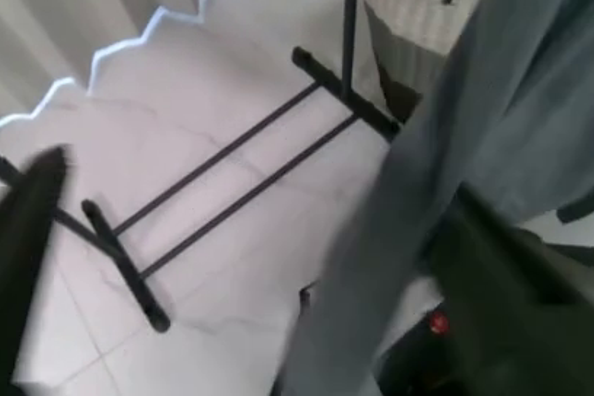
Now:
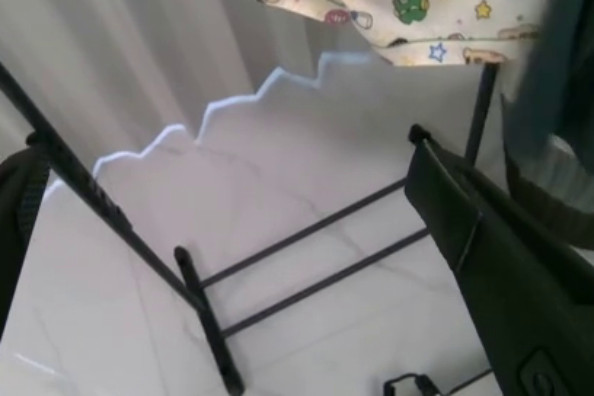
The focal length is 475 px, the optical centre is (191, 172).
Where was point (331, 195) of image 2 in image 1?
[227, 126]
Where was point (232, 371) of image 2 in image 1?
[155, 309]
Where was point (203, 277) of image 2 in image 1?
[114, 225]
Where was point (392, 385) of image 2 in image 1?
[306, 291]
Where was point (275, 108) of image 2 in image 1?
[163, 49]
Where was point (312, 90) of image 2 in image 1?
[196, 27]
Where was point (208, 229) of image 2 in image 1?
[113, 178]
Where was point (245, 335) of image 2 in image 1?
[163, 272]
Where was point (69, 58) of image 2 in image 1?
out of view
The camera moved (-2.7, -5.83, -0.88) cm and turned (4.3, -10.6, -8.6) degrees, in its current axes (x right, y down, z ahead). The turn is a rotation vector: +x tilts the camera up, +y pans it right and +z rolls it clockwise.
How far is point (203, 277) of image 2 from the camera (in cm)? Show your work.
In image 1: (114, 225)
Lens distortion: small
With the camera's turn undone = (114, 225) rotated by (-4.3, 10.6, 8.6) degrees = (192, 255)
Parallax in y = 255 - 277 = -22 px
Pixels from centre = 255 - 172 = 83 px
Depth = (focal length × move down - pixels from centre × move ahead) / parallax = (475 × (-5.83) - 83 × (-0.88)) / (-22) = (-2769.25 - (-73.04)) / (-22) = -2696.21 / (-22) = 122.6 cm
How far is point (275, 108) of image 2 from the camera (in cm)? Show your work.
In image 1: (163, 49)
Lens distortion: small
With the camera's turn undone = (163, 49) rotated by (-4.3, 10.6, 8.6) degrees = (267, 89)
Parallax in y = 89 - 108 = -19 px
Pixels from centre = 89 - 172 = -83 px
Depth = (focal length × move down - pixels from centre × move ahead) / parallax = (475 × (-5.83) - (-83) × (-0.88)) / (-19) = (-2769.25 - 73.04) / (-19) = -2842.29 / (-19) = 149.6 cm
